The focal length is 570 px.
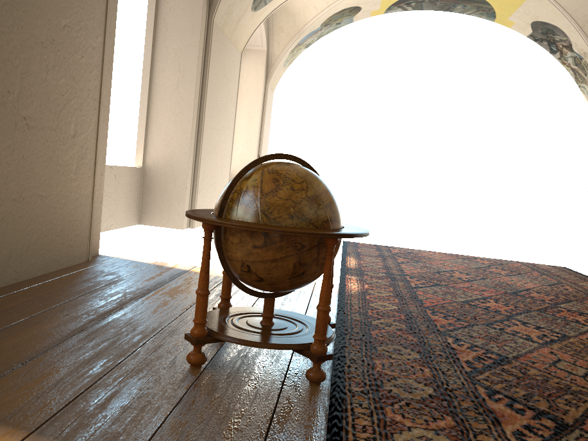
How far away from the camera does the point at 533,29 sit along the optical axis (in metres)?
18.9

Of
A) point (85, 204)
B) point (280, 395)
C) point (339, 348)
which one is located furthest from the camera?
point (85, 204)

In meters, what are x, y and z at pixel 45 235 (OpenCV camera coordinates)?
(-2.57, 0.15, 5.85)

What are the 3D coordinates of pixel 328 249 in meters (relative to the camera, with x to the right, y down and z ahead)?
(0.22, 0.18, 3.54)

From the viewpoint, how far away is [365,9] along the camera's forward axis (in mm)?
19124

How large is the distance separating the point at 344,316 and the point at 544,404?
2.10m

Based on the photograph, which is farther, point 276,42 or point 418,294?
point 276,42

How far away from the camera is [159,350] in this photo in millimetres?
3923

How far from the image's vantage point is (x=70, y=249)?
21.1 feet

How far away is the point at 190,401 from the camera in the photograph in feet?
10.2

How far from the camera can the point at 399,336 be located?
489cm

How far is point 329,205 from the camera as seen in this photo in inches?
146

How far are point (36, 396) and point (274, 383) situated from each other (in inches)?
53.7

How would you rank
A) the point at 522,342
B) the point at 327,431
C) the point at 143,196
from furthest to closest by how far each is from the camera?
the point at 143,196 > the point at 522,342 > the point at 327,431

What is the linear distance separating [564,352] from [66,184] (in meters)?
5.22

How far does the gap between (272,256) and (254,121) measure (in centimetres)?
1573

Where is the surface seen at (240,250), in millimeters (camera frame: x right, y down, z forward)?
(-343, 192, 3608)

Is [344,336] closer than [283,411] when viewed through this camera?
No

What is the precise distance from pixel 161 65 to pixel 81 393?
9.00 meters

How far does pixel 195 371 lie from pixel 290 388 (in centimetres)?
62

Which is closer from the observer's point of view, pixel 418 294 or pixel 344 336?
pixel 344 336

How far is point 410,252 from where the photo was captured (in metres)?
11.4

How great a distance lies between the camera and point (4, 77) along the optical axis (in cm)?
488
